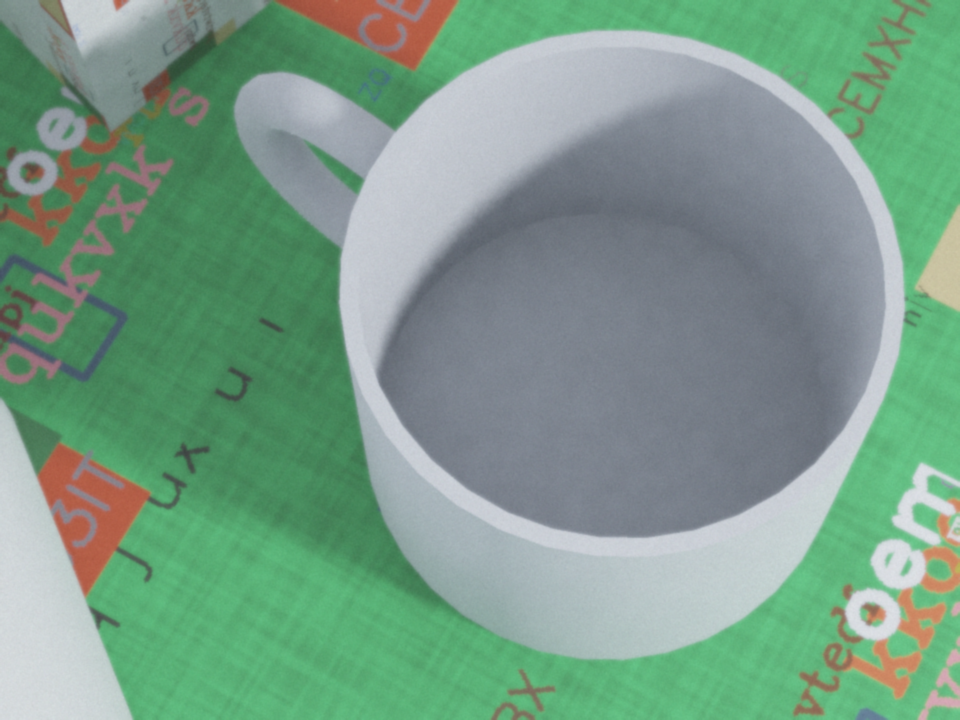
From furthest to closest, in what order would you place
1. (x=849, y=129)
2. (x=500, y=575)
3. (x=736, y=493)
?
(x=849, y=129), (x=736, y=493), (x=500, y=575)

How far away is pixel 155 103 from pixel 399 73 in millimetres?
50

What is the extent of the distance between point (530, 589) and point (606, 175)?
3.54 inches

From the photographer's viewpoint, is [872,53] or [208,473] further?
[872,53]

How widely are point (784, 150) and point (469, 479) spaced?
0.089 metres

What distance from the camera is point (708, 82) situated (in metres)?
0.396

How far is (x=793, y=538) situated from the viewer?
1.294 ft

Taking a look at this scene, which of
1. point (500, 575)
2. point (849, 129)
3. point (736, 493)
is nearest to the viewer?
point (500, 575)

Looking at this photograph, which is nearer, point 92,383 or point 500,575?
point 500,575

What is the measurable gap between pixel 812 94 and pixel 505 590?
13.4 centimetres

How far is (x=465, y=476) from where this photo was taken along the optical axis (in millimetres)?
440

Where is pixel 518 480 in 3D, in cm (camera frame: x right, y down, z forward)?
(0.7, 2.3, 44.0)

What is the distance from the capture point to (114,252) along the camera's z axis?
1.511 ft

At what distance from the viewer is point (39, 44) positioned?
0.462 meters

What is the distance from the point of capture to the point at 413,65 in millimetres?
474

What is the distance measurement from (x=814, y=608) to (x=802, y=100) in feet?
0.336

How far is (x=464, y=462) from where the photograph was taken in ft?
1.448

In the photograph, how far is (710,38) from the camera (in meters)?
0.475

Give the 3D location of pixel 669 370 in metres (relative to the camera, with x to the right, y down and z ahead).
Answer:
(0.036, 0.002, 0.447)

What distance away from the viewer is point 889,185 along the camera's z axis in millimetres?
464

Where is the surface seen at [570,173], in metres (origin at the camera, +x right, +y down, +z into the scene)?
(0.017, -0.035, 0.439)

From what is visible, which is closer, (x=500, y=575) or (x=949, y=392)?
(x=500, y=575)

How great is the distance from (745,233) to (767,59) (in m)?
0.049
